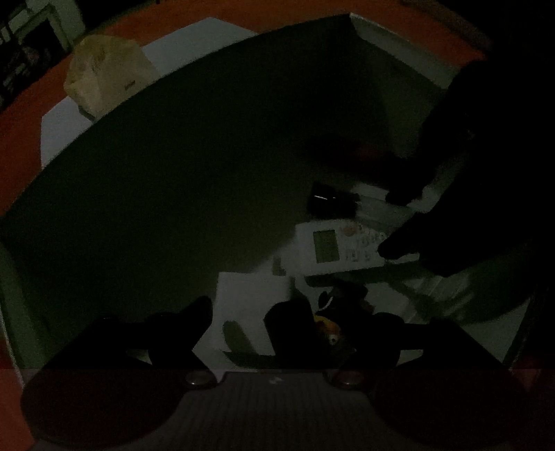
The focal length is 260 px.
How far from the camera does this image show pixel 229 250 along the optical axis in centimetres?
22.6

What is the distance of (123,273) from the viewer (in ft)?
0.712

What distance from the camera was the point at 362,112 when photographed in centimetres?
25.6

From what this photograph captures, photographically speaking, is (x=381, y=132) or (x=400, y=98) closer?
(x=400, y=98)

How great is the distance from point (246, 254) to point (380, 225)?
0.402 ft

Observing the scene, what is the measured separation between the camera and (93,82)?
0.212 m

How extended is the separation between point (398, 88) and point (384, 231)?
0.140 metres

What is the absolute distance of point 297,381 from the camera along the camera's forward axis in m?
0.059

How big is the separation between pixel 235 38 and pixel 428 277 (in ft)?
1.300

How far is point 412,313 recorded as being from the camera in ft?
0.692

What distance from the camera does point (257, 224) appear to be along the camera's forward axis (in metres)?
0.233

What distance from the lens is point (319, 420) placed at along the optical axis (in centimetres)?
4.5

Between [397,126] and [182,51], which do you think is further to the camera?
[182,51]

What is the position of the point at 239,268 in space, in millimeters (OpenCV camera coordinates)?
(-30, 22, 221)

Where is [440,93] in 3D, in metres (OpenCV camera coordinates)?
(0.141, -0.128, 0.161)

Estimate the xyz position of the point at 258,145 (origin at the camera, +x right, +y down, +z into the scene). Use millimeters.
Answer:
(-17, -101, 256)

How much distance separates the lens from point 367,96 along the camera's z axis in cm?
23.3

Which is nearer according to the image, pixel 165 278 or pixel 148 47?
pixel 165 278

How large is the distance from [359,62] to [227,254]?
229 millimetres

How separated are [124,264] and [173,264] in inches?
2.12

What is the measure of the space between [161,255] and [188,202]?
57 millimetres
